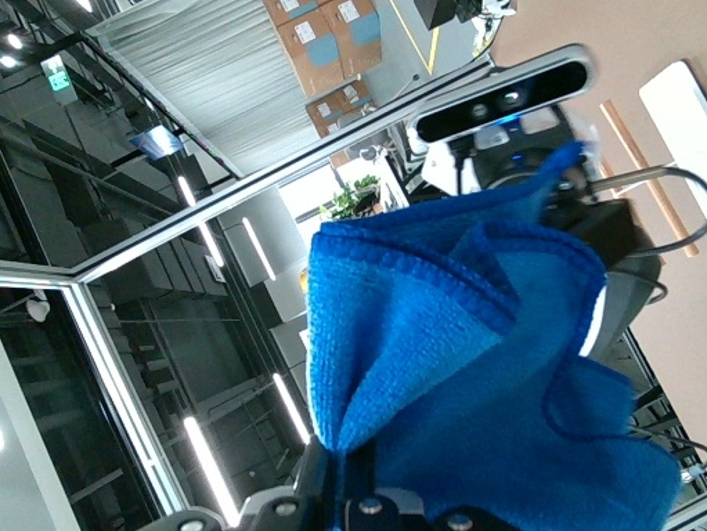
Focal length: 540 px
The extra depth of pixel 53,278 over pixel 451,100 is 95.8 cm.
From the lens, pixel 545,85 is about 27.9 cm away.
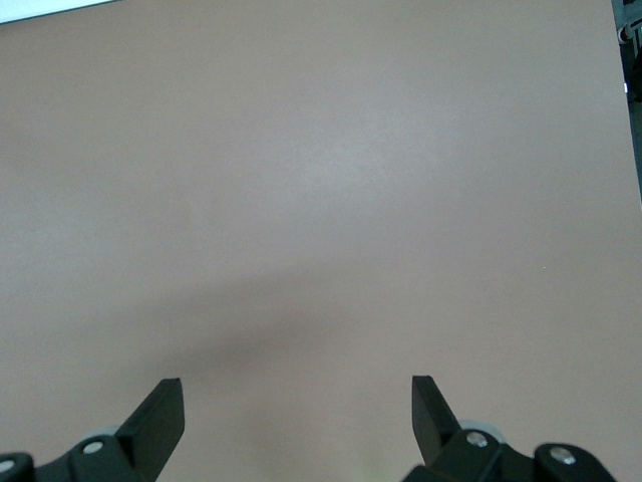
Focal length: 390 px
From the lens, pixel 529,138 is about 65.5 cm away.
